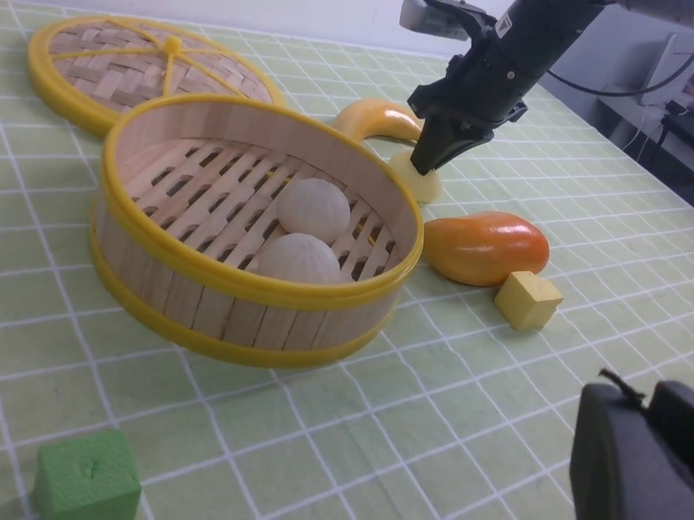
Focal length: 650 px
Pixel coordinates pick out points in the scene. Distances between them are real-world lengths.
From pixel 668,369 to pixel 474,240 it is 0.230 meters.
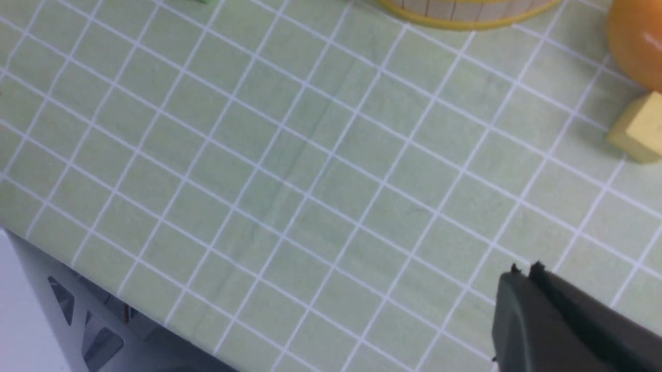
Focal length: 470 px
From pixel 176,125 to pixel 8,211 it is 0.173 meters.
